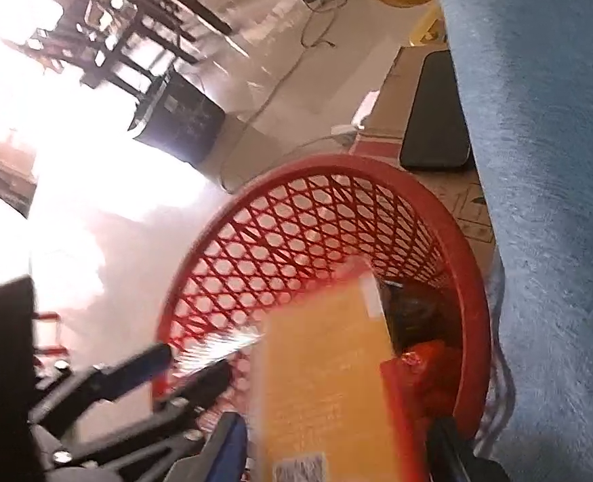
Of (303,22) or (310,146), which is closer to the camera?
(310,146)

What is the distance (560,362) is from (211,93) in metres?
1.864

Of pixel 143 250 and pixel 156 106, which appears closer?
pixel 156 106

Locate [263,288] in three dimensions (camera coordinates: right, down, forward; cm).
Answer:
(-2.3, 3.4, 29.6)

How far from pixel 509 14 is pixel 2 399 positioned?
208 mm

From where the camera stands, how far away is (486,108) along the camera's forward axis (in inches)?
4.62

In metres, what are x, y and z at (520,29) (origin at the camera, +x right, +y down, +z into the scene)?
(0.072, -0.076, 0.114)

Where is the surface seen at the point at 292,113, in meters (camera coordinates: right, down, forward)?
(-0.018, -0.401, 1.265)

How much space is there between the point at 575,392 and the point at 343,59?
1293mm

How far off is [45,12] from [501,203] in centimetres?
503.2

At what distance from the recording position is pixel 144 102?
4.866 ft

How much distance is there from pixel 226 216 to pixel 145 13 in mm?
2441

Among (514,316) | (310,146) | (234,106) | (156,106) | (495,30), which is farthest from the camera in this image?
(234,106)

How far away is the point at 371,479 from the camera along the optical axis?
88mm

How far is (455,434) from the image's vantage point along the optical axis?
0.089m

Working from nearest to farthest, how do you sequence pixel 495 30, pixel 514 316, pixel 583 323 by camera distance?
pixel 583 323
pixel 514 316
pixel 495 30

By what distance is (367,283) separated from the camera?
12.8 centimetres

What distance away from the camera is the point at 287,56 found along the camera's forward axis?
1.443 meters

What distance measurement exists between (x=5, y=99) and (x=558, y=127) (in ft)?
16.453

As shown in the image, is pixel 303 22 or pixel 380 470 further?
pixel 303 22

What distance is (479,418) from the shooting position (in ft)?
0.415

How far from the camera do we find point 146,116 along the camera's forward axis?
4.486 ft

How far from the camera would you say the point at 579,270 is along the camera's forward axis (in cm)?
8.1
